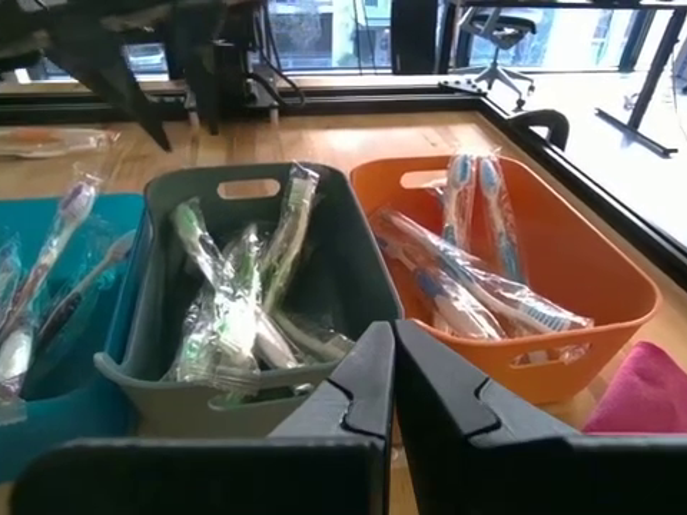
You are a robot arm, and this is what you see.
Prompt: In terms of distance from the camera, does the surface at (465, 36) exceed the surface at (578, 150)? Answer in JSON.
Response: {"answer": true}

Prompt: In terms of distance from the camera, does the surface at (20, 309) exceed the surface at (686, 105)? Answer in JSON.
Response: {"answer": false}

Prompt: In terms of distance from the camera, does the surface at (85, 146) exceed the surface at (624, 39)? Answer in JSON.
Response: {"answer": false}

